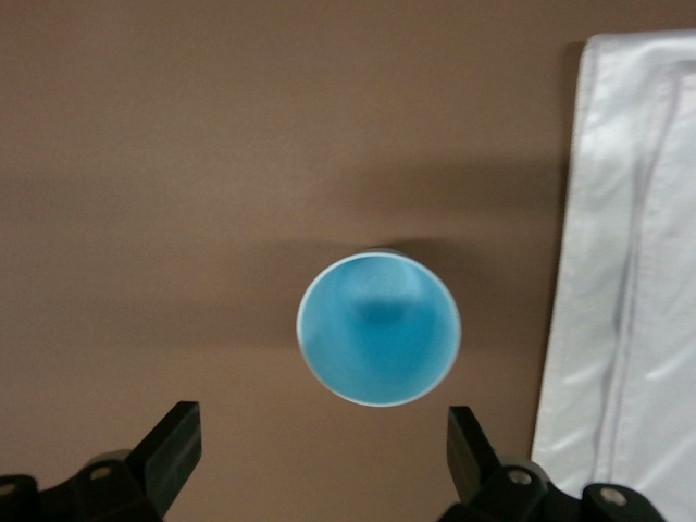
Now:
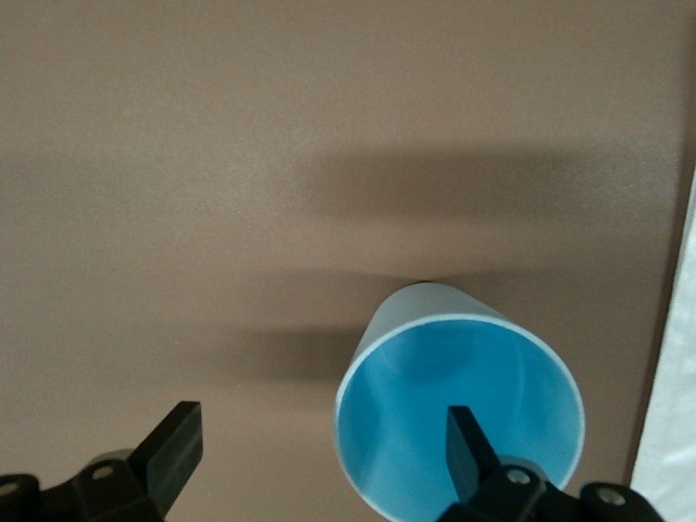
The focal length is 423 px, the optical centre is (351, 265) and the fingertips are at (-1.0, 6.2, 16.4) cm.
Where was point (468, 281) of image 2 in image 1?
[410, 247]
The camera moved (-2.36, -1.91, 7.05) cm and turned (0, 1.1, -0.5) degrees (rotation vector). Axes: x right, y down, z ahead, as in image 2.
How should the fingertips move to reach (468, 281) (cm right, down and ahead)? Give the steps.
Match in image 1: (410, 247)
Lens distortion: small
Corrected for the turn = (410, 247) rotated by (0, -1.1, 0.5) degrees = (402, 248)
Parallax in x = 402 - 468 = -66 px
Pixels from centre = 402 - 351 = 51 px
Depth = (focal length * move right - pixels from centre * move ahead) / parallax = (423 * (-2.36) - 51 * 7.05) / (-66) = (-998.28 - 359.55) / (-66) = -1357.83 / (-66) = 20.6 cm
Right of the camera = (x - centre x) * depth / focal length = (468 - 351) * 20.6 / 423 = 5.7 cm
Down from the camera = (y - centre y) * depth / focal length = (281 - 265) * 20.6 / 423 = 0.8 cm
Offset = (right, down, depth) - fingertips = (5.7, 0.8, 20.6) - (-1.0, 6.2, 16.4) = (6.7, -5.4, 4.2) cm
Is that point where the fingertips would close? no
